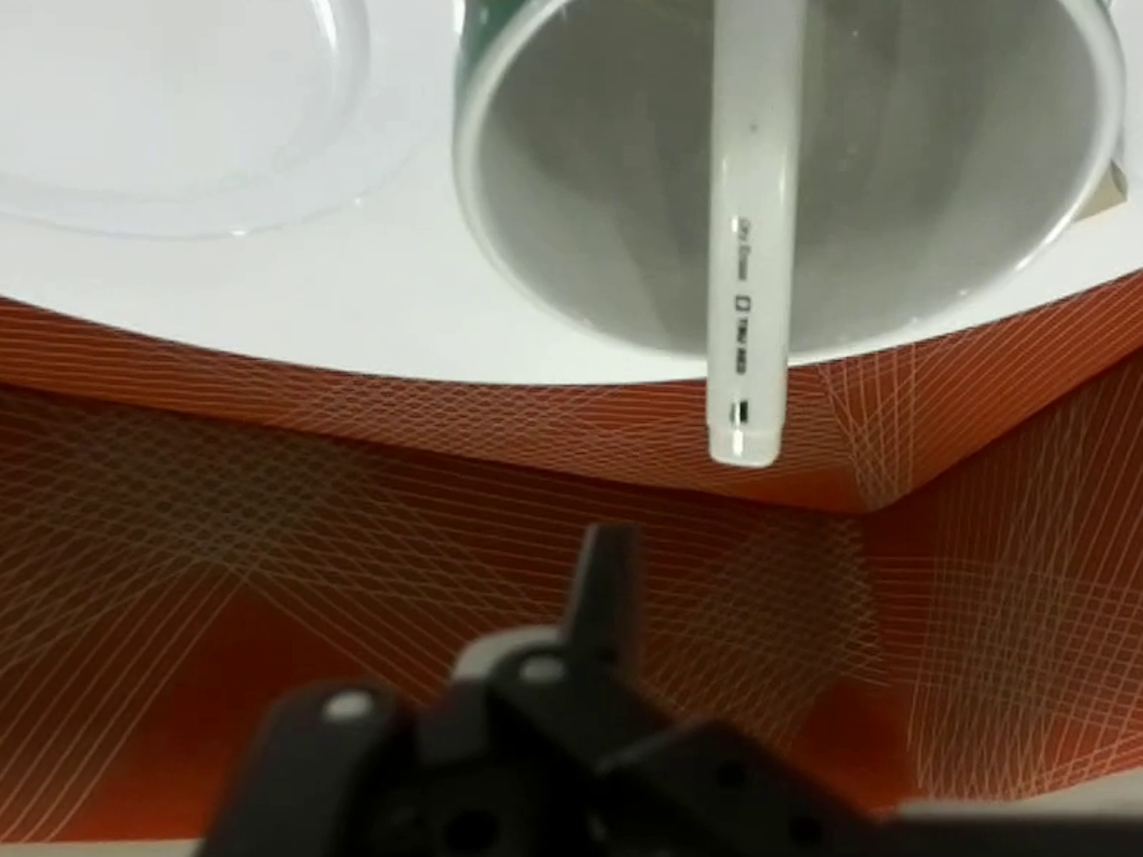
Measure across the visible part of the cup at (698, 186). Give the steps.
Actual size ≈ 12.0 cm
Edge pixels: (456, 186), (1096, 186)
Apparent size = 1096 - 456 = 640 px
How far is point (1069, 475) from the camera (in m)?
1.113
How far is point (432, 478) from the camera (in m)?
1.095
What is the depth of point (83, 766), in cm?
86.7
